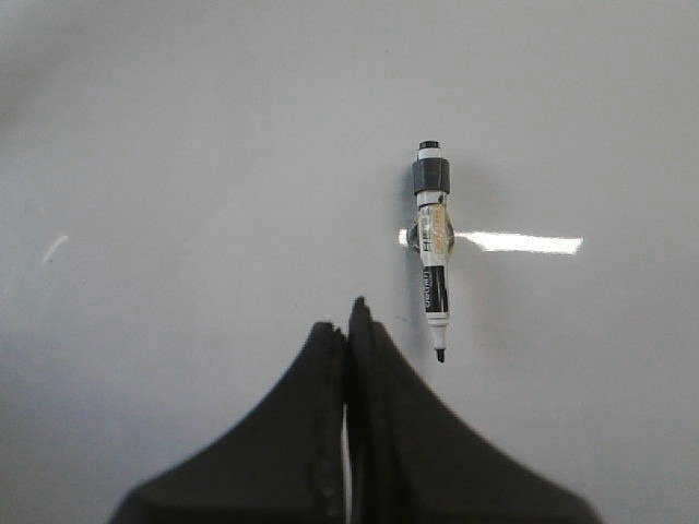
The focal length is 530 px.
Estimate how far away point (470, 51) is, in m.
0.36
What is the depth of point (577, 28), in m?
0.36
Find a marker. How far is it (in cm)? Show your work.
Position in the image: (433, 229)
Endpoints: (425, 142), (441, 361)
Size in the image = √((441 − 425)² + (361 − 142)²) = 220 px
Actual size ≈ 13.7 cm
Depth = focal length × actual size ÷ size in the image = 530 × 13.7 ÷ 220 = 33.0 cm
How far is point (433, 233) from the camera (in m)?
0.33
